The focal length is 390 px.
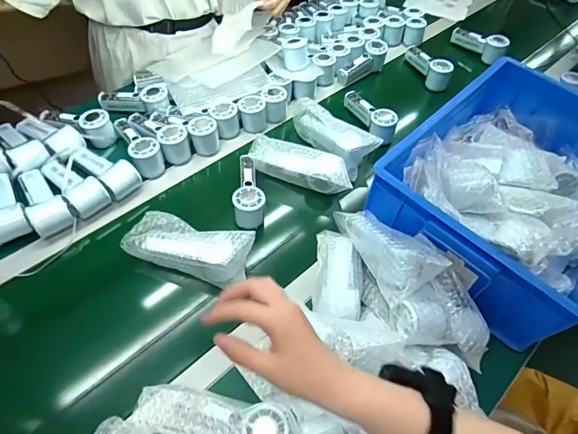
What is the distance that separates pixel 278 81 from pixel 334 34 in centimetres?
28.1

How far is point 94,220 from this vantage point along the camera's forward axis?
27.23 inches

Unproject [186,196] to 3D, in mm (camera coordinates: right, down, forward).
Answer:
(-230, -46, 869)

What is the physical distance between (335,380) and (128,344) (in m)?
0.91

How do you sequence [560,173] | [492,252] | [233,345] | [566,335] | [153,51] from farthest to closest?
[566,335] > [153,51] > [560,173] > [492,252] > [233,345]

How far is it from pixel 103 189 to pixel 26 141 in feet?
0.74

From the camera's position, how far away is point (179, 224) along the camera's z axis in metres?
0.67

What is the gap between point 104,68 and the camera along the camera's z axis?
2.942ft

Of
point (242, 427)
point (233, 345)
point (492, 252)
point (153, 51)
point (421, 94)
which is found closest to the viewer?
point (233, 345)

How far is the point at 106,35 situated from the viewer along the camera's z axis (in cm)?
83.8

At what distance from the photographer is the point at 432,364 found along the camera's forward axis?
530 mm

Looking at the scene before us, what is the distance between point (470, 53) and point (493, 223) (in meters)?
0.77

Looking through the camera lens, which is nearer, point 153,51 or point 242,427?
point 242,427

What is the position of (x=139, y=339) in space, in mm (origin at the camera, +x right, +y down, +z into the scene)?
(-414, 338, 1066)

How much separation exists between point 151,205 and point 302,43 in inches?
19.27

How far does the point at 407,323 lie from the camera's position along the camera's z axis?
52.4 centimetres

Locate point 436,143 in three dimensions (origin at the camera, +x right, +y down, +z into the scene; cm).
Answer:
(25.9, -12.8, 67.6)

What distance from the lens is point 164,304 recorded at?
3.543 feet

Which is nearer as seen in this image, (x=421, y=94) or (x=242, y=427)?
(x=242, y=427)

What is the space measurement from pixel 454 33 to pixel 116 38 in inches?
35.32

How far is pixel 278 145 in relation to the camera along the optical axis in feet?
2.49

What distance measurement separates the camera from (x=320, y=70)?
0.89 meters

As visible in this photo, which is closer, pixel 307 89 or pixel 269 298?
pixel 269 298
